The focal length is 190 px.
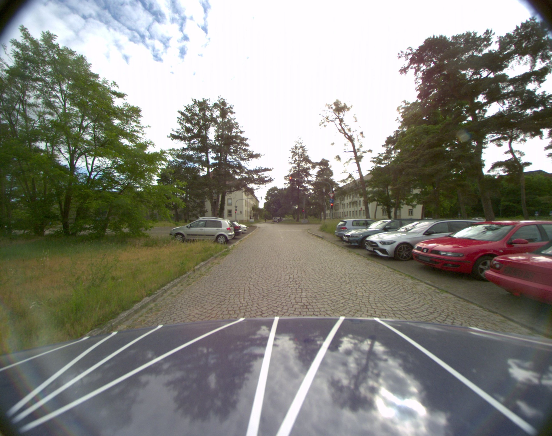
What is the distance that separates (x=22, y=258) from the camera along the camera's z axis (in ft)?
21.9

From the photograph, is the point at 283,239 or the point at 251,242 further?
the point at 283,239

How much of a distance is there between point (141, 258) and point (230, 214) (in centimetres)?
5656

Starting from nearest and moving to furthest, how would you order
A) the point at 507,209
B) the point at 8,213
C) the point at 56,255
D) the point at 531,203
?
1. the point at 56,255
2. the point at 8,213
3. the point at 531,203
4. the point at 507,209

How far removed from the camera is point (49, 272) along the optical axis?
5678 mm

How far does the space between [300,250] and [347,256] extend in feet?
7.36

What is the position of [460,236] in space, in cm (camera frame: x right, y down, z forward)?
(577, 51, 609)

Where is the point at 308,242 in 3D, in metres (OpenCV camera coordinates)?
(2.11, 1.49, 13.18)

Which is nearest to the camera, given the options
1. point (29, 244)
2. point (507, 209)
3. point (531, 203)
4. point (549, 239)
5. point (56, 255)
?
point (549, 239)

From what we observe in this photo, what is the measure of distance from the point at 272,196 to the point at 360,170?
42603 mm

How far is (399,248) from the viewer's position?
22.5ft

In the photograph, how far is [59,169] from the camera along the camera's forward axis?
833 cm

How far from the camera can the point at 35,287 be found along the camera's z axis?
15.2 ft

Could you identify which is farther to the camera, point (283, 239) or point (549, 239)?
point (283, 239)

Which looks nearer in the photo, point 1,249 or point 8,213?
point 1,249

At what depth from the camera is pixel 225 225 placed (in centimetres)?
1156

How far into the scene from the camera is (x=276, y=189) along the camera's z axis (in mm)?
69154

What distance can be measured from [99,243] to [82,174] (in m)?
4.48

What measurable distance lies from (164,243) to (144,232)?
6.43ft

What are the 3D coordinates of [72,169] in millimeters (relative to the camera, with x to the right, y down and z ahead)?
(-10046, -2476, 9535)

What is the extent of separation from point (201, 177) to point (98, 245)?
76.6 feet

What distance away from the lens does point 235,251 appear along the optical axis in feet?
33.2

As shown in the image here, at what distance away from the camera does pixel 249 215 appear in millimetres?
70002
